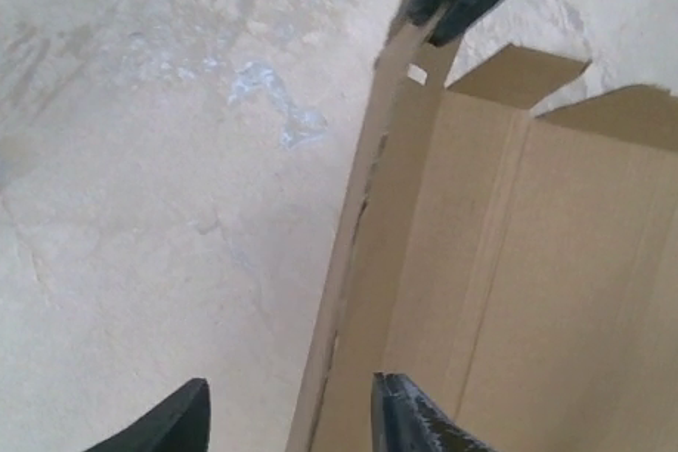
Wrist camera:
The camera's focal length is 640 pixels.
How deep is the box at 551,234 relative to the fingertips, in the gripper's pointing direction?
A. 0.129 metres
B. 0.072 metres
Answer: A. 0.129 metres
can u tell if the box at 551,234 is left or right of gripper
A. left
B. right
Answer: B. right
